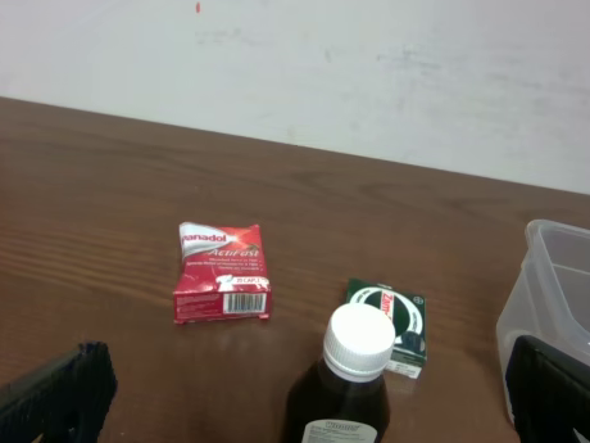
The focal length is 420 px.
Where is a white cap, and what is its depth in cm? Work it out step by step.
Position in the image: (358, 342)
Endpoints: (349, 380), (368, 305)
Apparent span = √((368 − 349)² + (380 − 305)²) = 77 px
Real span ≈ 3.3 cm
Distance from the camera = focal length × real span ÷ apparent span = 420 × 3.3 ÷ 77 = 18.0 cm
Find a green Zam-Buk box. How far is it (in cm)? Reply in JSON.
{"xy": [402, 306], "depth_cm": 31.7}
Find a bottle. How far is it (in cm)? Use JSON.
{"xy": [339, 399], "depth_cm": 18.5}
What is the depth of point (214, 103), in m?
0.590
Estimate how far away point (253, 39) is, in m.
0.535
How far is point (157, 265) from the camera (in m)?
0.360
